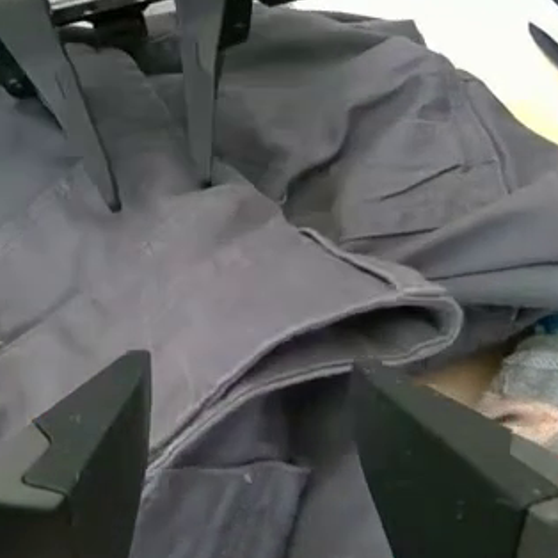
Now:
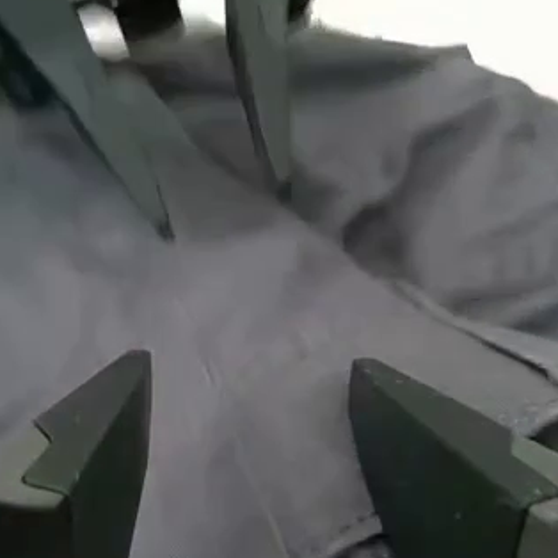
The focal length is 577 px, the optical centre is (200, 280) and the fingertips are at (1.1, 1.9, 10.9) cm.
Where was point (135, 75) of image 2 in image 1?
[115, 50]
